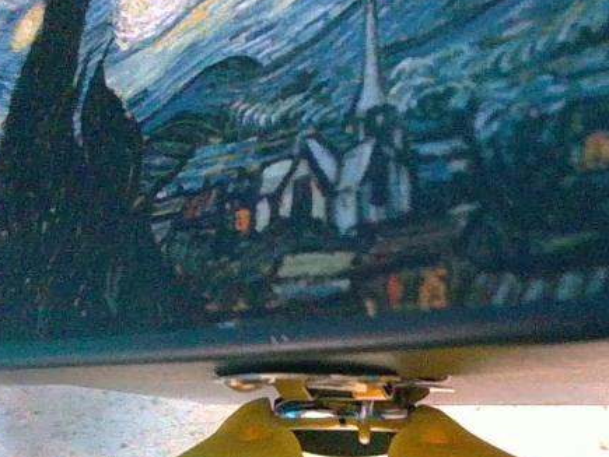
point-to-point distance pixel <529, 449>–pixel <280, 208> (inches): 4.8
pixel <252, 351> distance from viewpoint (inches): 2.6
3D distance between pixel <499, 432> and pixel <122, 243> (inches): 4.9
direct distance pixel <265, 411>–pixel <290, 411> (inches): 0.2
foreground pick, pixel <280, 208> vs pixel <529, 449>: pixel <280, 208>
